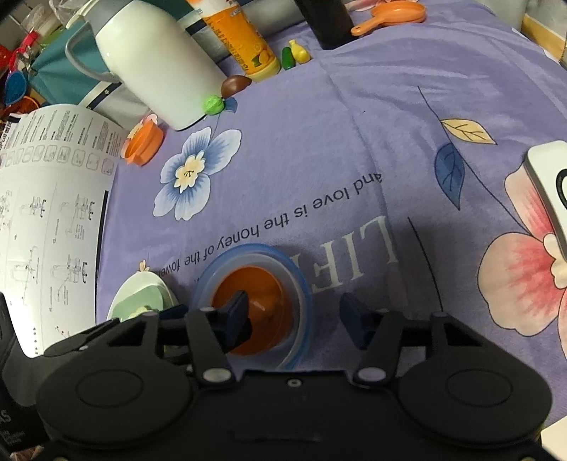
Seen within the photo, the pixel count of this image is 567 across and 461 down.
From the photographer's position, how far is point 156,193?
37.7cm

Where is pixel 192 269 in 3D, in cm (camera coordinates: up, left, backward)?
(-3.8, 10.8, -26.8)

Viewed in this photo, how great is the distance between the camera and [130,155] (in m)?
0.455

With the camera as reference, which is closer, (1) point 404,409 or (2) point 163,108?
(1) point 404,409

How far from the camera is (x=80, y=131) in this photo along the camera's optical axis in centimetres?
44.0

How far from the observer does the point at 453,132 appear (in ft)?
0.626

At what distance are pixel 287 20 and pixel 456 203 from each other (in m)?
0.439

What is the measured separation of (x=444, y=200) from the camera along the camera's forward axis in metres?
0.176

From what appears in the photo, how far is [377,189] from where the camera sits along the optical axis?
20.6 centimetres

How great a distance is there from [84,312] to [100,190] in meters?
0.267

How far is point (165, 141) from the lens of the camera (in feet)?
1.452

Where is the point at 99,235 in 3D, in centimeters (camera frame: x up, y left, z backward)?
(-0.4, 40.7, -44.4)

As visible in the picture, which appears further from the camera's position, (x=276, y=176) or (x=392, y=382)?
(x=276, y=176)

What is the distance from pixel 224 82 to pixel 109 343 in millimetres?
428

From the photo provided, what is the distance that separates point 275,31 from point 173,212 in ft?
1.259

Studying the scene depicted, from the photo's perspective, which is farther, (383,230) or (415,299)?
(383,230)

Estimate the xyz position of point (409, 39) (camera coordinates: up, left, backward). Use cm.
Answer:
(26.5, -15.8, -25.8)

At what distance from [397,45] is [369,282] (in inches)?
12.15

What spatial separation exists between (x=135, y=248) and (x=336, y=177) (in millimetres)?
311

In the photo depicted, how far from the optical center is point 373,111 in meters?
0.241

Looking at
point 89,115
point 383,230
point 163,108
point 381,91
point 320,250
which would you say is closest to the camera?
point 383,230

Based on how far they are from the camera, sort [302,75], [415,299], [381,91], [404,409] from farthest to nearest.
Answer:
[302,75]
[381,91]
[415,299]
[404,409]

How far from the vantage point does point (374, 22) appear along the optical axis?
0.928ft
